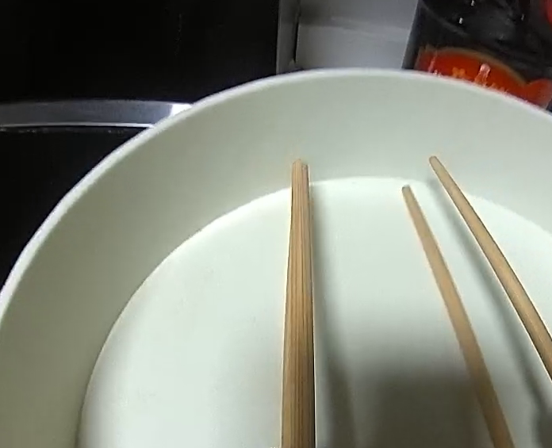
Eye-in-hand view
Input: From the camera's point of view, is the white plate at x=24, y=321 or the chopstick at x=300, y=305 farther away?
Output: the chopstick
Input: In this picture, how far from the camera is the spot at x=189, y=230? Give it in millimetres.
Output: about 208 millimetres
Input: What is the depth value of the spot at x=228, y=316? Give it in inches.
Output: about 7 inches
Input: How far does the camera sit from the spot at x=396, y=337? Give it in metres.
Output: about 0.18 metres
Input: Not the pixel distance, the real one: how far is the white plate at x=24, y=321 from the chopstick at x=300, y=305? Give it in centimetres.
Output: about 10 centimetres
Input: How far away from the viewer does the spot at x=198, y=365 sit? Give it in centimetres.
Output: about 17 centimetres
